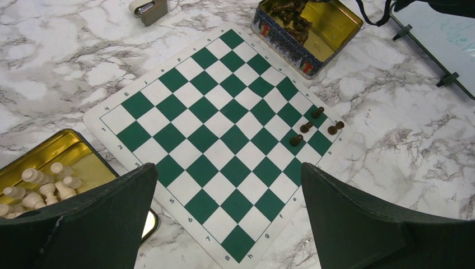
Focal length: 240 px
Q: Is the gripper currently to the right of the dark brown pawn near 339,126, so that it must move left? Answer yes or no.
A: No
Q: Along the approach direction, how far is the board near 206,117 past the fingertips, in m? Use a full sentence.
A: The forward offset of the board near 206,117 from the gripper's fingertips along the gripper's axis is 0.203 m.
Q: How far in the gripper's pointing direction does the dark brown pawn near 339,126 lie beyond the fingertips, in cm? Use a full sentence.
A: The forward distance from the fingertips along the approach axis to the dark brown pawn near 339,126 is 20.4 cm.
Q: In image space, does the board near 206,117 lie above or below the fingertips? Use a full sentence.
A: The board near 206,117 appears above the fingertips in the image.
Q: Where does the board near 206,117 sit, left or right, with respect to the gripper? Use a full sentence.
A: Relative to the gripper, the board near 206,117 is on the left.
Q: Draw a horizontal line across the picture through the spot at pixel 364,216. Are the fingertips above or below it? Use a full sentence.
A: The fingertips appear above the spot at pixel 364,216 in the picture.
